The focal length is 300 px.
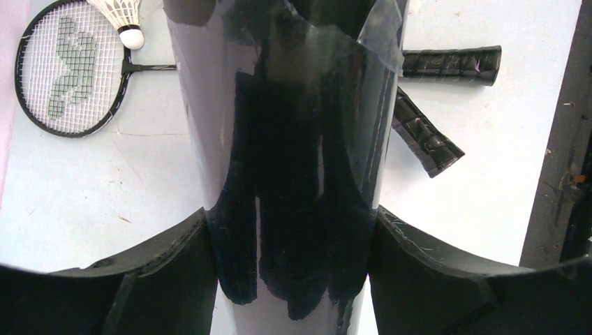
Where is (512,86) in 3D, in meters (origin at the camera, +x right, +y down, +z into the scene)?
(0.183, -0.070, 0.253)

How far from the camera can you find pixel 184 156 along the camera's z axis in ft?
1.195

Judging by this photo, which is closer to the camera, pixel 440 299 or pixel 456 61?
pixel 440 299

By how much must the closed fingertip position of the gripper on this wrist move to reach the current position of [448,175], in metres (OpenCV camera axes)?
(0.137, -0.012, 0.119)

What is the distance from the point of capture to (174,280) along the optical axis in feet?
0.270

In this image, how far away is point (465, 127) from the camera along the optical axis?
26.4cm

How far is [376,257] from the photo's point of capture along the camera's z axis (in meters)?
0.114

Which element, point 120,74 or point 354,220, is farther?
point 120,74

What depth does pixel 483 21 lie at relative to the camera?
0.856 ft

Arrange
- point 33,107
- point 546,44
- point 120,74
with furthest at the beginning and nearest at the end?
point 33,107
point 120,74
point 546,44

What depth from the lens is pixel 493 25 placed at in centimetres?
25.8

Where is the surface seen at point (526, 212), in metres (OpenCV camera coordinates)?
(0.191, 0.037, 0.248)

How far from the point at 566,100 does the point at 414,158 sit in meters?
0.127

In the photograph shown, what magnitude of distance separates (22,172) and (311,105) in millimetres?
586

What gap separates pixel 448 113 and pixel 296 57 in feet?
0.801

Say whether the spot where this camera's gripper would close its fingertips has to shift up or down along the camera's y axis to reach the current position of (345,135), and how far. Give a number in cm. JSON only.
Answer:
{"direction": "up", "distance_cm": 2.7}

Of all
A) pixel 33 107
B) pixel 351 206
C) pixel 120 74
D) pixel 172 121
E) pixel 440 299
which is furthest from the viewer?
pixel 33 107

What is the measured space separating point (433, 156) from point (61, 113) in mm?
499

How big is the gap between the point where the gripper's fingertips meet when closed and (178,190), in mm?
261

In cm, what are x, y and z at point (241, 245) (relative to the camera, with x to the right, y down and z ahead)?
(-1.8, 2.5, 9.8)

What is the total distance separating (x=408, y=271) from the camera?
84 millimetres

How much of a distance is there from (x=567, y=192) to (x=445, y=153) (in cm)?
11.9

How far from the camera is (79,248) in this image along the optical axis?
1.385 ft

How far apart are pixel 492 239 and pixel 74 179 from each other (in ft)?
1.709

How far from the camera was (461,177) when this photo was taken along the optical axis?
10.43 inches

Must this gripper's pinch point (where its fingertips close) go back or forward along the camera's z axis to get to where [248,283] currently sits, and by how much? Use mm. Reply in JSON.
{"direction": "back", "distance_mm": 44}

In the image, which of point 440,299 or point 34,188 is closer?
point 440,299
